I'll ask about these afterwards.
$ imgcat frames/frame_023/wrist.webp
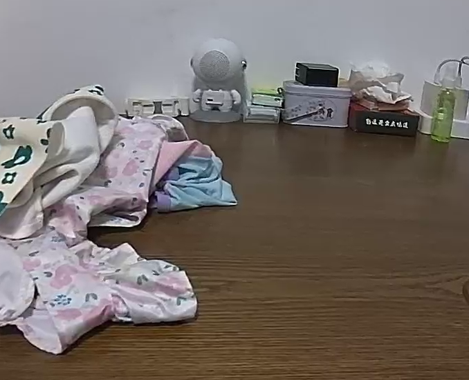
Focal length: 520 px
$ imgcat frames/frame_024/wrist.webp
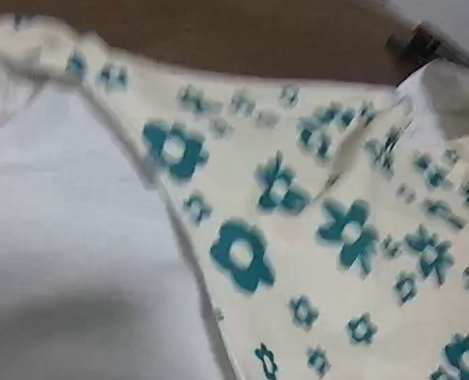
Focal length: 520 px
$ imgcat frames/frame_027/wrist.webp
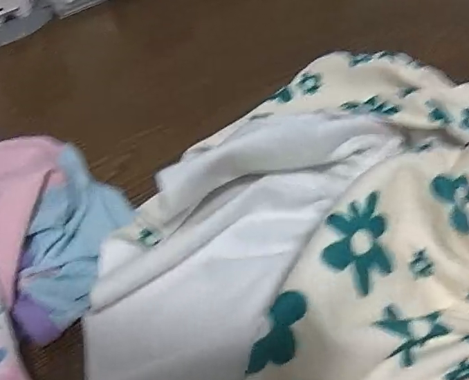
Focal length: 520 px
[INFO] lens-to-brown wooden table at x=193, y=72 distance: 35.8 cm
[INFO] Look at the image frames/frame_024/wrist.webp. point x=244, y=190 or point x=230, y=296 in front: point x=230, y=296
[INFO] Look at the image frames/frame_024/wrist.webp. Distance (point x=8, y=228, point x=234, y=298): 8.9 cm
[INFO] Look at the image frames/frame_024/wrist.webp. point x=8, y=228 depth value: 18.4 cm
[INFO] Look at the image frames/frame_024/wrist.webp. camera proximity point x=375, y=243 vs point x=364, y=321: point x=364, y=321
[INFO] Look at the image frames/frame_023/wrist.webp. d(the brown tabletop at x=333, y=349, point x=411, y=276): 11.6 cm
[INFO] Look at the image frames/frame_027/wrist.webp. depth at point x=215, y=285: 19.5 cm
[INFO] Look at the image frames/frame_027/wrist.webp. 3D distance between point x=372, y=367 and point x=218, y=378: 5.1 cm
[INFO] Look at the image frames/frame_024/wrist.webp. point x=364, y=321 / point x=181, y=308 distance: 7.4 cm
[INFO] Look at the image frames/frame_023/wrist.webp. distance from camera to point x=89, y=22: 82.6 cm
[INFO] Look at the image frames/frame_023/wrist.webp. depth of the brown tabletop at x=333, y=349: 28.9 cm
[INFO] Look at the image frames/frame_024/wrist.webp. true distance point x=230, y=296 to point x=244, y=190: 6.0 cm
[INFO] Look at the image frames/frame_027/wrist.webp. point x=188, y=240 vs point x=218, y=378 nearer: point x=218, y=378
